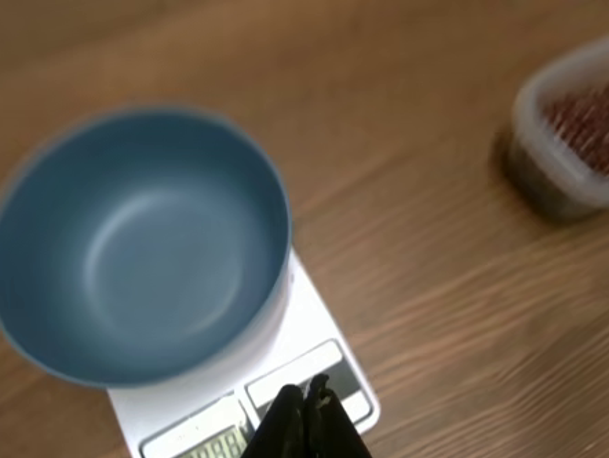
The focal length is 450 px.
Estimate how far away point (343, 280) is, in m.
0.34
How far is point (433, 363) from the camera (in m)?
0.32
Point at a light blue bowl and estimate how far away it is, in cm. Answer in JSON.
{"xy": [138, 240], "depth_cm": 30.6}
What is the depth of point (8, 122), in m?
0.40
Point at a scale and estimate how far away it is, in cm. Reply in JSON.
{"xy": [190, 418], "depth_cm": 28.2}
